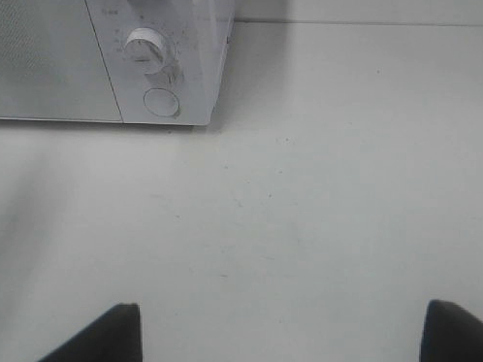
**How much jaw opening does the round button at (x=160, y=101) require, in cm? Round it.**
It measures about 3 centimeters.

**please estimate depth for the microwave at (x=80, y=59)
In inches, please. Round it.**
Somewhere near 18 inches.

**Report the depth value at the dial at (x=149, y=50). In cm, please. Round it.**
Its depth is about 43 centimeters.

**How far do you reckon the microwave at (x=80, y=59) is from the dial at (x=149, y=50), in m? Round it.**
That's roughly 0.08 meters.

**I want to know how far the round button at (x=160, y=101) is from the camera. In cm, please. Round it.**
The camera is 50 centimeters from the round button at (x=160, y=101).

